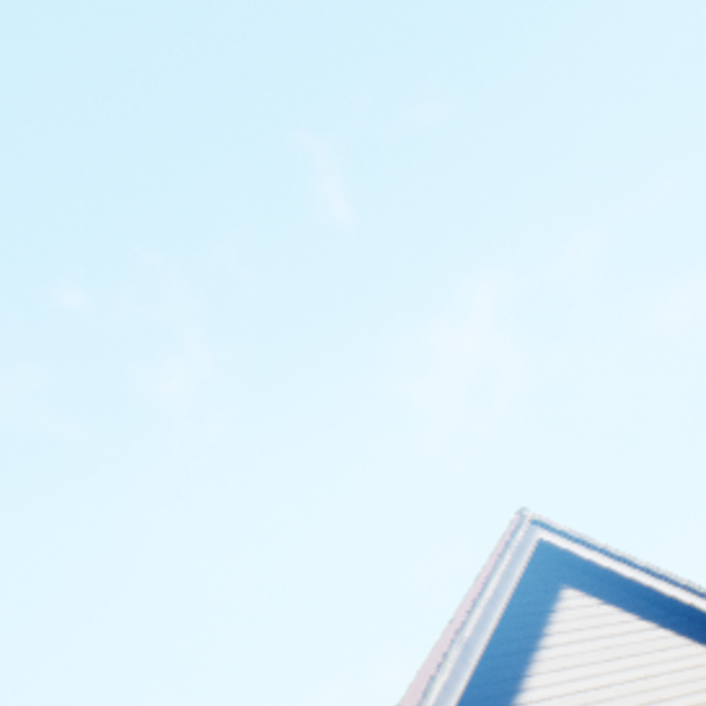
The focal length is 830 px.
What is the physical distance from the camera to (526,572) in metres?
10.3

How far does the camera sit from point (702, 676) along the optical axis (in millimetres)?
9656

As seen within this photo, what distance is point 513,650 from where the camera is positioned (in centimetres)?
900

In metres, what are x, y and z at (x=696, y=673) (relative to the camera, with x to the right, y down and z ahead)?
(4.22, 4.00, 9.66)

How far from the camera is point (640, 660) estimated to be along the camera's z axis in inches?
375

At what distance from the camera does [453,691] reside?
7.69 metres

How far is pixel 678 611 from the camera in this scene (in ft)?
34.4

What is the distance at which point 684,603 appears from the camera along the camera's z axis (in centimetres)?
1017

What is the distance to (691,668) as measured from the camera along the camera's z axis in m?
9.72

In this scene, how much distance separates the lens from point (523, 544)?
10054 millimetres
